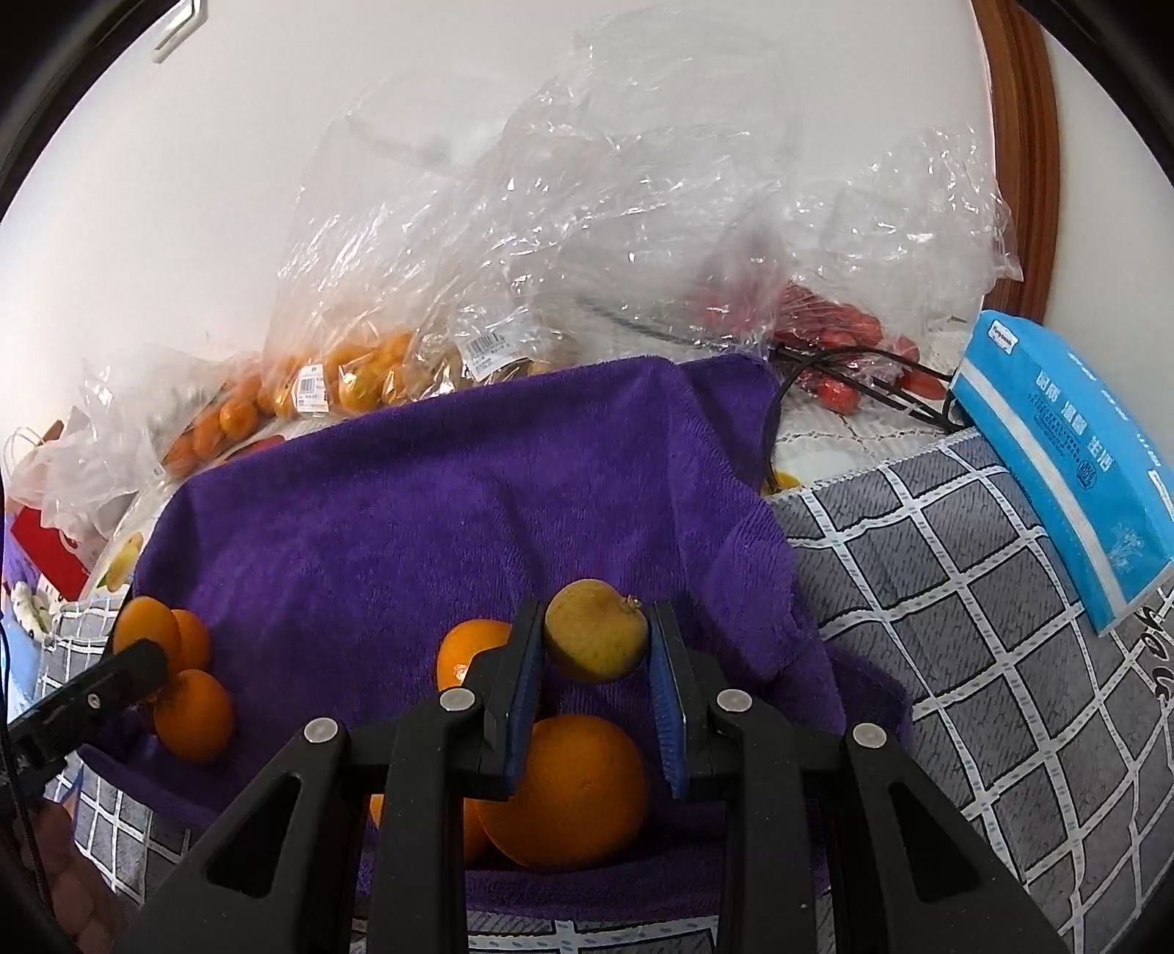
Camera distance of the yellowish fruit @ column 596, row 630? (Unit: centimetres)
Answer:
10.5 centimetres
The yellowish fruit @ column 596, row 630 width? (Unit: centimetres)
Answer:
2.5 centimetres
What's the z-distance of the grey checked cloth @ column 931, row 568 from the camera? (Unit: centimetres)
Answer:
13.8 centimetres
